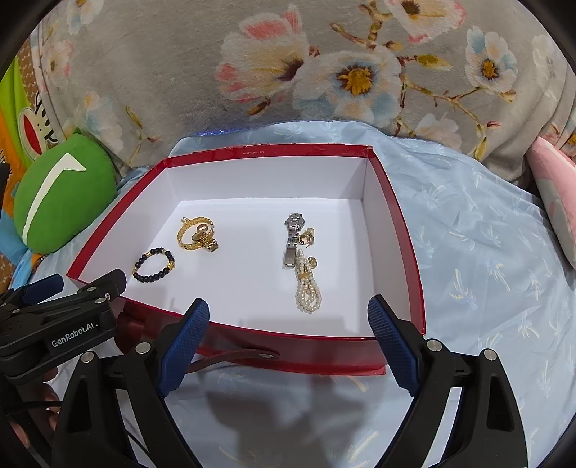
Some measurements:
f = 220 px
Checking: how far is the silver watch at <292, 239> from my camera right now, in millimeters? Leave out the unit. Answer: 266
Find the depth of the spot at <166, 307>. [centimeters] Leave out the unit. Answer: 22.1
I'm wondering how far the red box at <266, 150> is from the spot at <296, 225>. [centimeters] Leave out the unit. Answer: 11.0
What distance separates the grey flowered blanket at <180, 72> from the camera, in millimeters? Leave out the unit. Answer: 296
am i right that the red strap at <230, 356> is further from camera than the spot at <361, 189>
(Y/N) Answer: N
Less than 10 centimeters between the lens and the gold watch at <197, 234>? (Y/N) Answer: N
